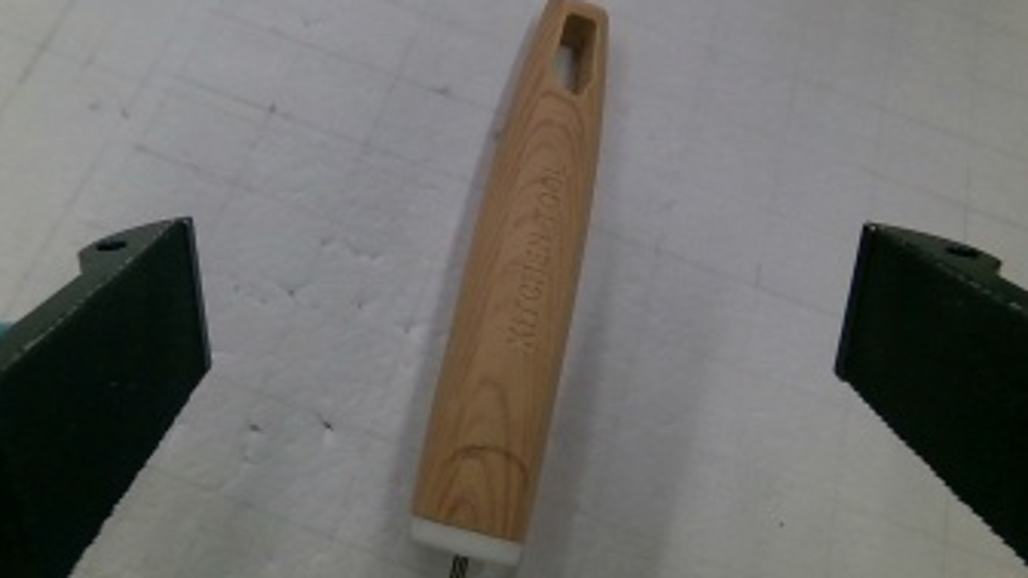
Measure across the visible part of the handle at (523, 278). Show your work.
Real size ~ 2.2 cm
Opposite edges: (467, 266), (575, 289)
Apparent size = sqrt((575 - 467)**2 + (289 - 266)**2) = 110 px
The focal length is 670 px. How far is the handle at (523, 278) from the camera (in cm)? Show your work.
Depth = focal length * real size / apparent size = 670 * 2.2 / 110 = 13.4 cm
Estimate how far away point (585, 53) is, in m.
0.155
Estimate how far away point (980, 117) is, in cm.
17.5
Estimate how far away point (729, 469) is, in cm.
13.7
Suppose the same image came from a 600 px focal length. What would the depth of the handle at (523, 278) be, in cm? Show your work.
Depth = focal length * real size / apparent size = 600 * 2.2 / 110 = 12.0 cm
